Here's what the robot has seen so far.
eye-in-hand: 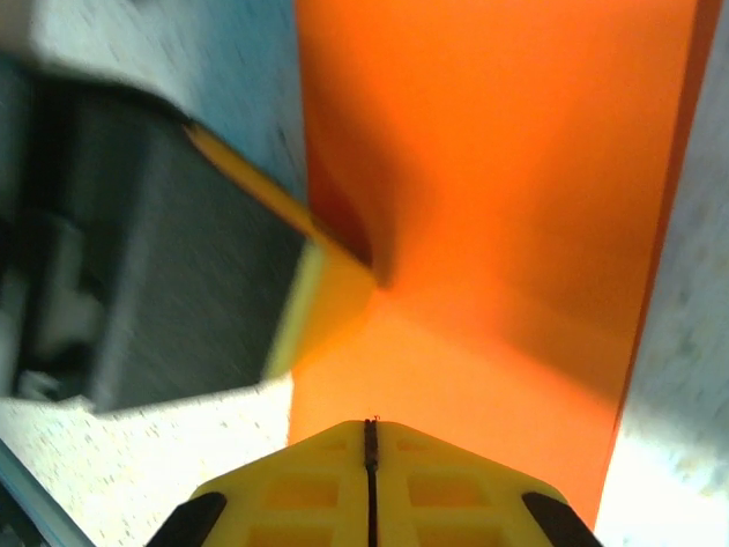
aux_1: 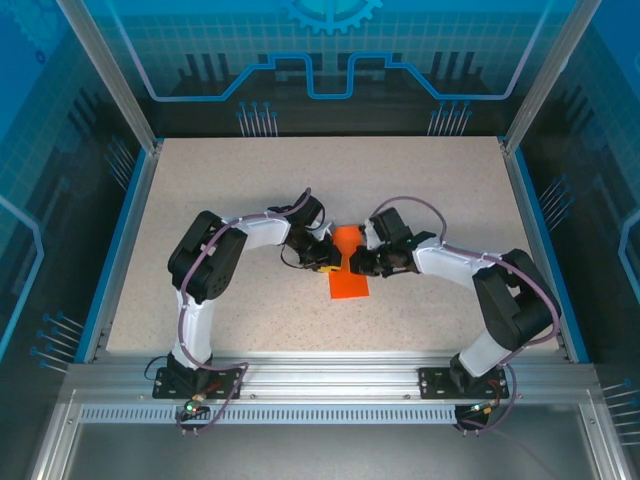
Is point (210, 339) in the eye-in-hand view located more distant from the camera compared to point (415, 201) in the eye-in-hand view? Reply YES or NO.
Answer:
NO
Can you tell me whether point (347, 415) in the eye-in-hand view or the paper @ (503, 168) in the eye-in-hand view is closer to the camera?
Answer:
paper @ (503, 168) in the eye-in-hand view
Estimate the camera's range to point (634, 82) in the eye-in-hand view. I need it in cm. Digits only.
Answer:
9.7
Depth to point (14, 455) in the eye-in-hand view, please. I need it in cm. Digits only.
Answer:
33.0
